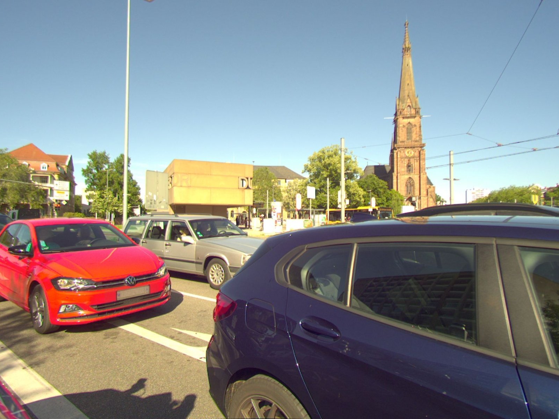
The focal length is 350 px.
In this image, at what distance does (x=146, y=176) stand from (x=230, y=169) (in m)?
25.6

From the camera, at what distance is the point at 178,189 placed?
37.2 m

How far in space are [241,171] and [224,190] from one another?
2996 millimetres

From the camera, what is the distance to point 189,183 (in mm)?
37750

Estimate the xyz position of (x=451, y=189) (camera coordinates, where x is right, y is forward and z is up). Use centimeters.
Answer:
(1478, 3061, 173)

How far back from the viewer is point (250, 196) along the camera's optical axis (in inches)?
1599

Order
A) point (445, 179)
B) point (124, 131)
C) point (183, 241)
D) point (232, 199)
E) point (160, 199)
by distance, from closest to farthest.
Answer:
point (183, 241)
point (160, 199)
point (124, 131)
point (445, 179)
point (232, 199)

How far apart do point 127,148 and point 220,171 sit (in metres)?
23.2

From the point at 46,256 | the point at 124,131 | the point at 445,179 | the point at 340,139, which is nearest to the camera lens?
the point at 46,256

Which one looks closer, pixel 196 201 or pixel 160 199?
pixel 160 199

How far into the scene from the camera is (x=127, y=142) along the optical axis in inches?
634

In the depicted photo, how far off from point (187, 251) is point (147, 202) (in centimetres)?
812

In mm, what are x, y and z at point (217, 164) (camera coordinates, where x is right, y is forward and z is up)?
(-7004, 39149, 4910)

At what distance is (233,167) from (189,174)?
508cm

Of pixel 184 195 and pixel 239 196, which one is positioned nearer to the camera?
pixel 184 195

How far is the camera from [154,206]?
14621mm

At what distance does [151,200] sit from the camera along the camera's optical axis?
14.5m

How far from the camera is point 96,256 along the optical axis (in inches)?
181

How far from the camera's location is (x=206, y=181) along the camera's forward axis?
3853 cm

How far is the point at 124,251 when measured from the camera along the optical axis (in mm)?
5032

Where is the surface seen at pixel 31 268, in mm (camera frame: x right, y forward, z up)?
(-3213, 4403, -739)

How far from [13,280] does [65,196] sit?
45.6 metres

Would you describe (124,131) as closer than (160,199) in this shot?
No
